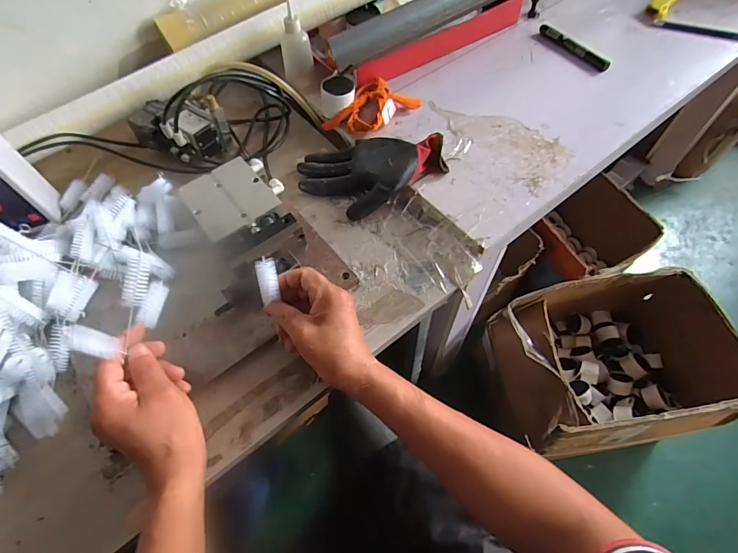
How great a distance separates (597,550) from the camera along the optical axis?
1.030ft

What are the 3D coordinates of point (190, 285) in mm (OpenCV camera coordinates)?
(-224, 12, 504)

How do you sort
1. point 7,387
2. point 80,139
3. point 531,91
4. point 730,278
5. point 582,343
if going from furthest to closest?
point 730,278 → point 582,343 → point 531,91 → point 80,139 → point 7,387

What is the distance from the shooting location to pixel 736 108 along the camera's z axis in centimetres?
124.8

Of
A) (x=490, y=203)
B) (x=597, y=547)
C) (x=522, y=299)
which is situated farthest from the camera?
(x=522, y=299)

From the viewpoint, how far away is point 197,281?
500mm

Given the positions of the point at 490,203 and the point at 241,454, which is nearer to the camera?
the point at 241,454

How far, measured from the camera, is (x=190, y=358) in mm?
454

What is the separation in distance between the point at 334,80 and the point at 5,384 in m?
0.550

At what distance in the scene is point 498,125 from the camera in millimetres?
614

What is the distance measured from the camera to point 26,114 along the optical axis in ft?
2.086

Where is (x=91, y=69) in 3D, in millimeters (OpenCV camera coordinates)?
(-445, -331, 646)

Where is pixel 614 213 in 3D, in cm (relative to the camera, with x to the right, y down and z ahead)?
(70.2, -18.0, 115.1)

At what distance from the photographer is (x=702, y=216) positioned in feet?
4.698

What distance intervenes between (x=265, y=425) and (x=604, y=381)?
88.2cm

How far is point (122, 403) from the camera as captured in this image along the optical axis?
333 mm

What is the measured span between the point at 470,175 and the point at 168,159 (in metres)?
0.450

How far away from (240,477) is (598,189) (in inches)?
47.10

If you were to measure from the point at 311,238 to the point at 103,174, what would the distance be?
1.158 feet

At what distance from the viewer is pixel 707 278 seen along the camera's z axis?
135.5 centimetres

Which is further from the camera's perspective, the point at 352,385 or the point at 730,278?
the point at 730,278

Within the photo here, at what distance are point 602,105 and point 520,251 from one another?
0.504 meters
